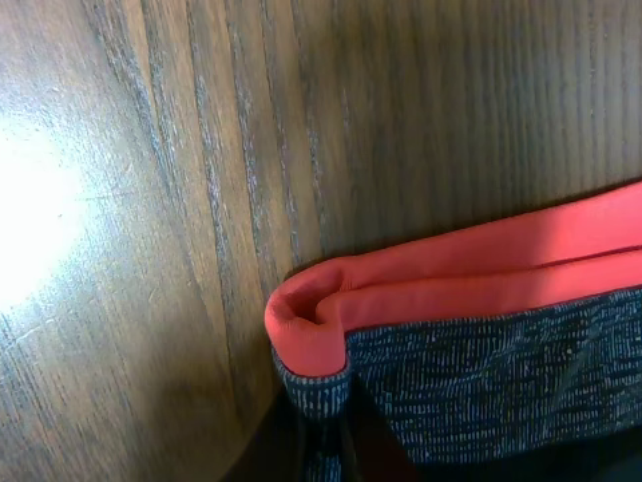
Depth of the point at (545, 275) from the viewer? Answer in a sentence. The depth of the point at (545, 275) is 107 millimetres.
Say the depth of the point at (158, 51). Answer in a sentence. The depth of the point at (158, 51) is 77 millimetres.
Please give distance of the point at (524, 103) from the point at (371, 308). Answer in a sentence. Taking depth into account, the point at (524, 103) and the point at (371, 308) are 59 millimetres apart.
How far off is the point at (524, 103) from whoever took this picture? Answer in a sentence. The point at (524, 103) sits 100 millimetres from the camera.
